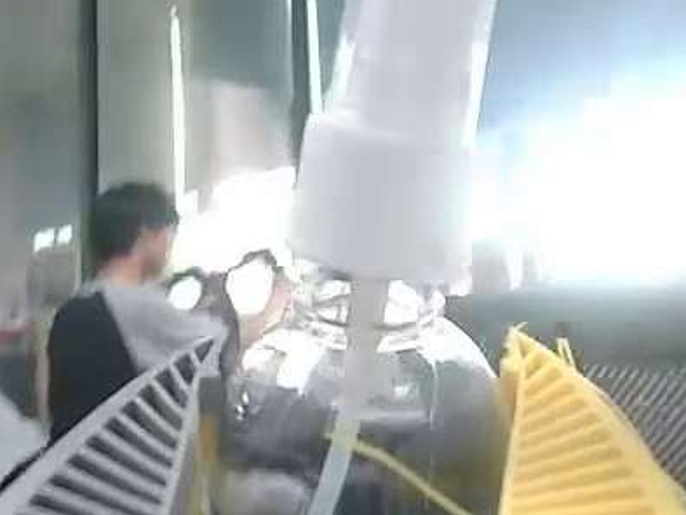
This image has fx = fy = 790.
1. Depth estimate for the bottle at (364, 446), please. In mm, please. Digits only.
106
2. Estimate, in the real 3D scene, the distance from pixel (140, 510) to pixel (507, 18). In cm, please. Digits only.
245.5
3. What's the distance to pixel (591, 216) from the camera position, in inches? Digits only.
85.1
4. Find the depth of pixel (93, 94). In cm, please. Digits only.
273.9
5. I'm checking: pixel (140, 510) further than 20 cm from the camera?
no
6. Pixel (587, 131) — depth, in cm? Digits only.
216.8
